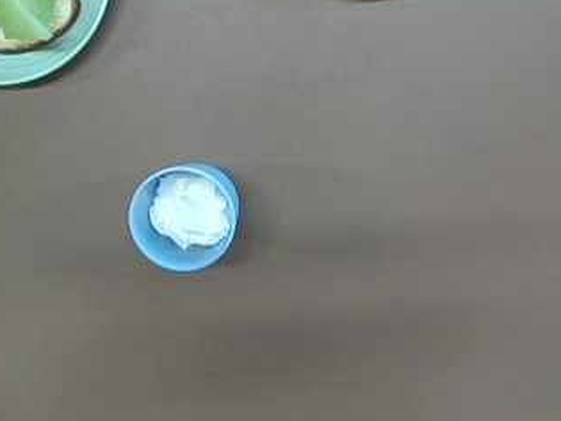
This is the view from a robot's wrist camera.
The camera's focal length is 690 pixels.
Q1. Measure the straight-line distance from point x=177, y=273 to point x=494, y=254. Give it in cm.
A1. About 29 cm

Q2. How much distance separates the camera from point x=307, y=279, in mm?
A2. About 628 mm

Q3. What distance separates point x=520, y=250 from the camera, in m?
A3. About 0.61 m

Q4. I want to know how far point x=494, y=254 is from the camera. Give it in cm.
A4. About 62 cm

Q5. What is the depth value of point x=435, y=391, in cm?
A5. About 64 cm

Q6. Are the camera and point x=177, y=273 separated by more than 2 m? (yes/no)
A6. No

